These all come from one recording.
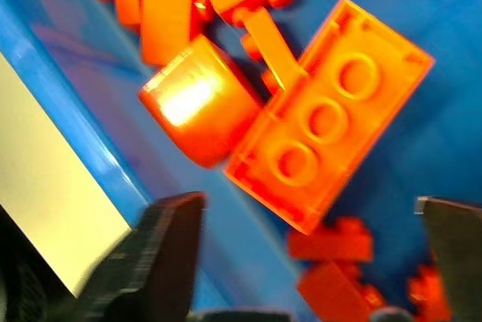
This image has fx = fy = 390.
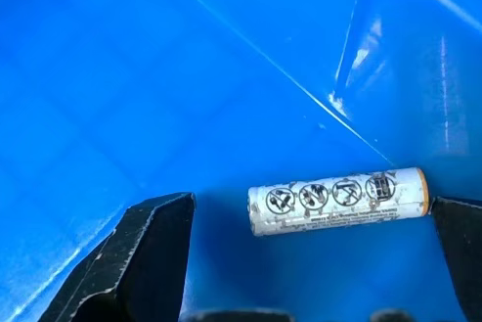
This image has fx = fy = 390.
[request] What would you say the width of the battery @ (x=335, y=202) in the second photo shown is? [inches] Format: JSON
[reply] {"result_in": 0.5}
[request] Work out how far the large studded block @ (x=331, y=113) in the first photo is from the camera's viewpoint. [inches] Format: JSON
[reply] {"result_in": 4.4}
